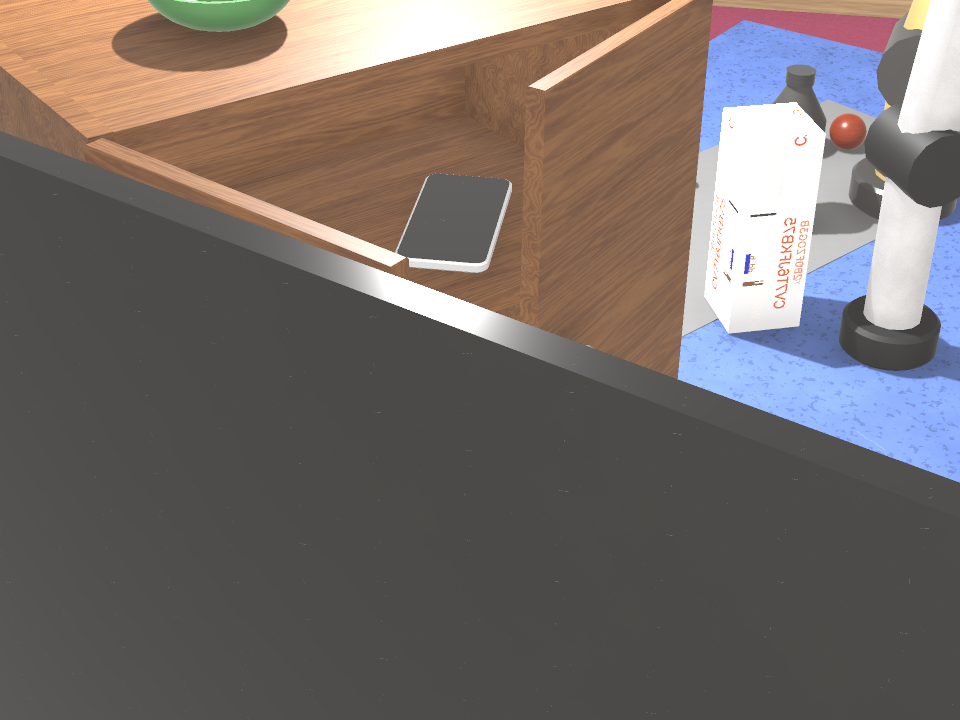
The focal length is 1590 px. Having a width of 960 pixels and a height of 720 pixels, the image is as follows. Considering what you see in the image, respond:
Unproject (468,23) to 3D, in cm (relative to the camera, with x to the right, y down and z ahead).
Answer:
(-0.8, -22.4, 105.7)

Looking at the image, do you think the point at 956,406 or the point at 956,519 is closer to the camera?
the point at 956,519

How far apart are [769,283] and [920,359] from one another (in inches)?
6.07

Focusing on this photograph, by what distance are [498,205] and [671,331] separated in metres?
0.169

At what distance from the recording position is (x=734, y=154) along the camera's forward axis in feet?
4.739

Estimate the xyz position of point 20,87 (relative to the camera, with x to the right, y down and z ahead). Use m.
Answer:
(-0.280, -0.166, 0.966)

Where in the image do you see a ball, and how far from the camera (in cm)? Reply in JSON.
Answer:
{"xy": [848, 131], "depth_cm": 183.4}

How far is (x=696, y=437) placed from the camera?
616mm

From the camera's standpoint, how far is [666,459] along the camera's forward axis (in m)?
0.630

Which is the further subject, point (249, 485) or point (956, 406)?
point (956, 406)

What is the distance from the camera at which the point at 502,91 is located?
1.355 metres

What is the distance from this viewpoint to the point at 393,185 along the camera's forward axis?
1.294 m

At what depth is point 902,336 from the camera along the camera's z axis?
1.446 meters

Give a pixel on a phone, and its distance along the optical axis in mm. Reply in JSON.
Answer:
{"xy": [455, 223], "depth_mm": 1221}

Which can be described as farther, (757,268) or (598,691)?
(757,268)

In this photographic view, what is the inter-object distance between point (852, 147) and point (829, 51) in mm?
328

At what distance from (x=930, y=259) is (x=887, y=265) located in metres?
0.039

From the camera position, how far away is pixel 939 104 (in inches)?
52.70

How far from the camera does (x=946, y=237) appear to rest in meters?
1.683
